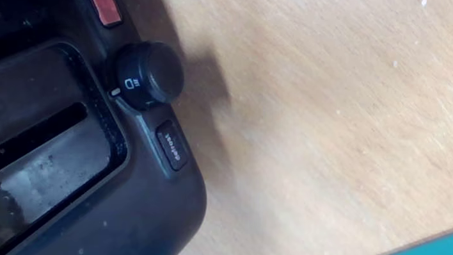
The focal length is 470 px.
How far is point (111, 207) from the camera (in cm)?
28.5
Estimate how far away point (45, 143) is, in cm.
25.9
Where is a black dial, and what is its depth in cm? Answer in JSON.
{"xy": [148, 61], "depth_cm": 29.6}
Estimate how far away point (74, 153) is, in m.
0.274
